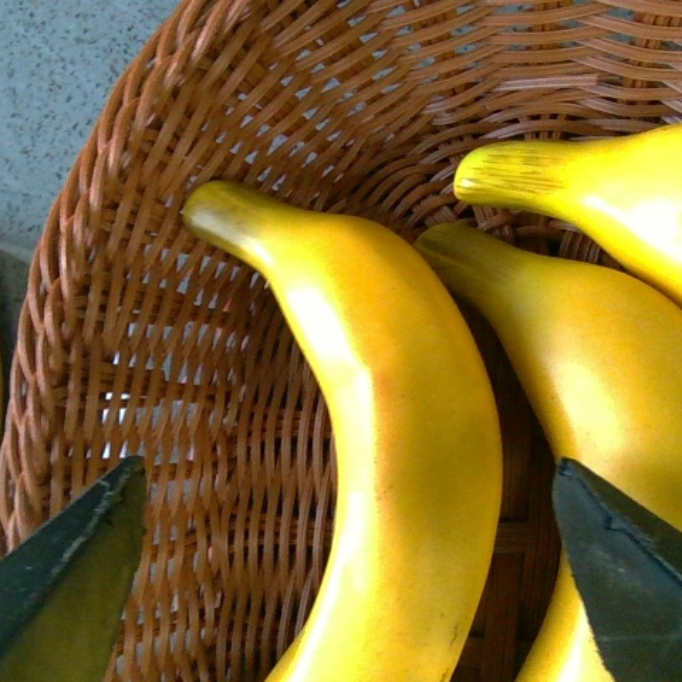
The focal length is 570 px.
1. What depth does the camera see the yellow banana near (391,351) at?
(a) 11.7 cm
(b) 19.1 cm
a
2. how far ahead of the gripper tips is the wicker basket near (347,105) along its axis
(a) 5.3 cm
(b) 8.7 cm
b
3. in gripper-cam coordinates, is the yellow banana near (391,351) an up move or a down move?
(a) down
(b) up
b
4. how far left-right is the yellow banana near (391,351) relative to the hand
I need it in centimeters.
right by 1.0 cm
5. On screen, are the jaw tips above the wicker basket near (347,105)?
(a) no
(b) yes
a
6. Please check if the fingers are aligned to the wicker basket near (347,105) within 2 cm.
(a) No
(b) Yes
a
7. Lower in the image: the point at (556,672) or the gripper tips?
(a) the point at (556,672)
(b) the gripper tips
a
